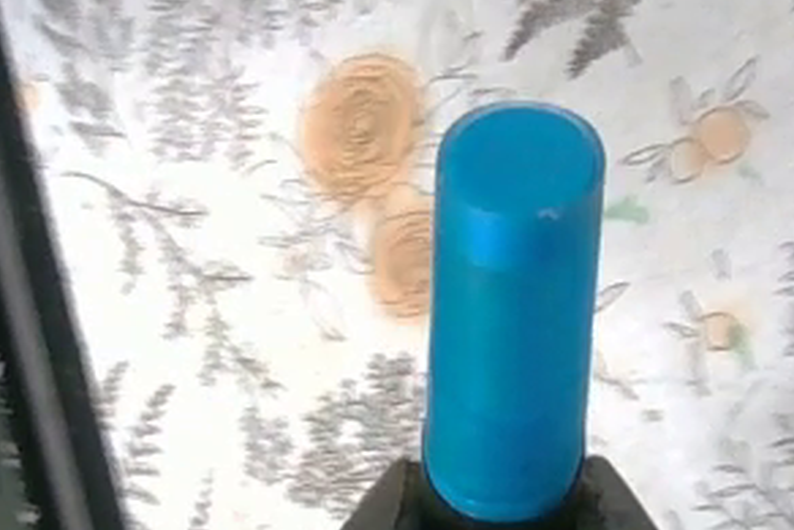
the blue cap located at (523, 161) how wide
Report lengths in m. ~0.014 metres
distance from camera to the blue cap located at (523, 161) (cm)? ~10.1 centimetres
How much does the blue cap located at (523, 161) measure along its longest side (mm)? ~39 millimetres
